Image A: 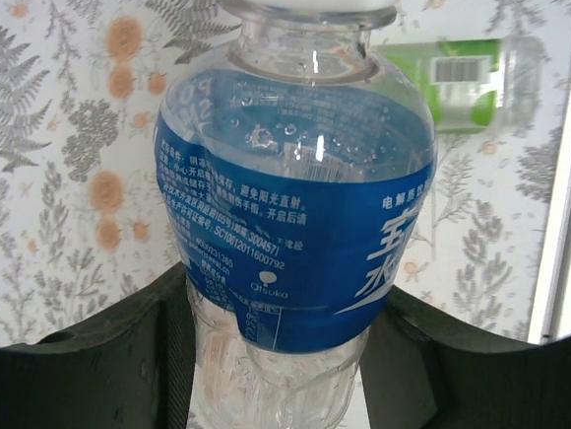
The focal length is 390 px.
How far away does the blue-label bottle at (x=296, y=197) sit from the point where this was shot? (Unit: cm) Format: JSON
{"answer_cm": 6.4}
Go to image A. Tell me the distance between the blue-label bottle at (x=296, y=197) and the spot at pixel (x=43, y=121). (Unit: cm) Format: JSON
{"answer_cm": 41.9}
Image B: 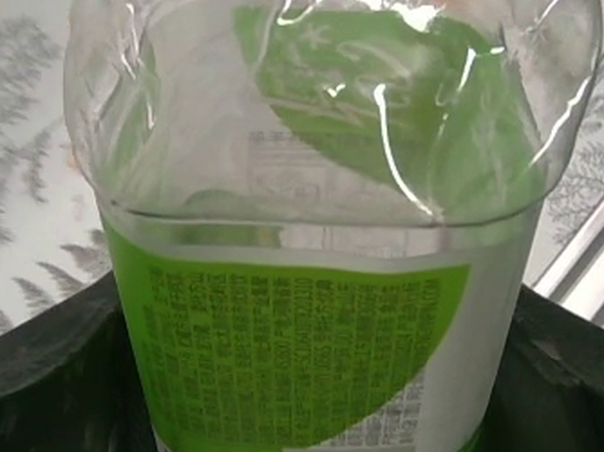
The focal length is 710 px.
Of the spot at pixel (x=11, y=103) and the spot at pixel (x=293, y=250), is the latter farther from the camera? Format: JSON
{"answer": false}
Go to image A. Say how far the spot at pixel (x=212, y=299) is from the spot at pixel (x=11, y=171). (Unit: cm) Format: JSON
{"answer_cm": 41.9}
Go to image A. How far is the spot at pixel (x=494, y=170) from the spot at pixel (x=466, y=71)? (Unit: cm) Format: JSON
{"answer_cm": 8.8}
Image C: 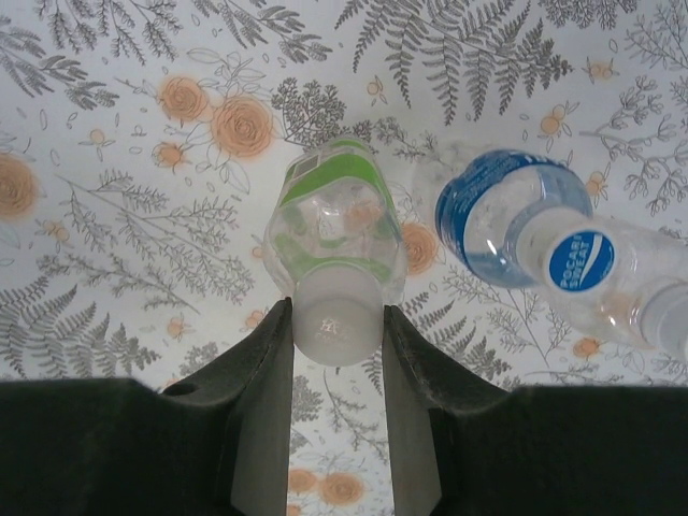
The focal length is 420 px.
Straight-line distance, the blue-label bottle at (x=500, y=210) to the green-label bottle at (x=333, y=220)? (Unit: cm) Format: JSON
{"answer_cm": 7.3}
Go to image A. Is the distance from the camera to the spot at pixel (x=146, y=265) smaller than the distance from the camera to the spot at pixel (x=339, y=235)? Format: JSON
{"answer": false}
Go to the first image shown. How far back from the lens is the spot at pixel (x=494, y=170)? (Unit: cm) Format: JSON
{"answer_cm": 29.2}
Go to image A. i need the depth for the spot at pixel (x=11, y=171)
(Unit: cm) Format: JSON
{"answer_cm": 40.1}
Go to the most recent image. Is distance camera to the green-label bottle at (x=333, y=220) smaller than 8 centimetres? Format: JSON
{"answer": false}
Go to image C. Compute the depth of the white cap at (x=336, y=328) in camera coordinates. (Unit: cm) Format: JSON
{"answer_cm": 14.3}
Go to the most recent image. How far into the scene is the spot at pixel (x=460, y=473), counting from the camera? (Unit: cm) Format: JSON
{"answer_cm": 6.0}
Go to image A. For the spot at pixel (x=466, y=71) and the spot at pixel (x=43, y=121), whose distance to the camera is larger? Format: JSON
{"answer": "spot at pixel (x=43, y=121)"}
